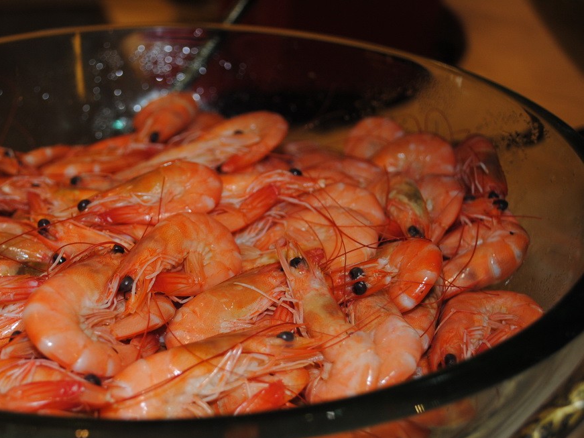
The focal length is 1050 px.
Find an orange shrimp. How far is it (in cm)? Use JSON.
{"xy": [203, 373], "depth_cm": 35.5}
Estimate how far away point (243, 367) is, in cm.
36.7
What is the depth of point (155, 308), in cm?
39.2
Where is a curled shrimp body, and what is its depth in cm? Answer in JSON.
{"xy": [10, 385], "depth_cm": 34.3}
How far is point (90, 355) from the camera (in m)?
0.353
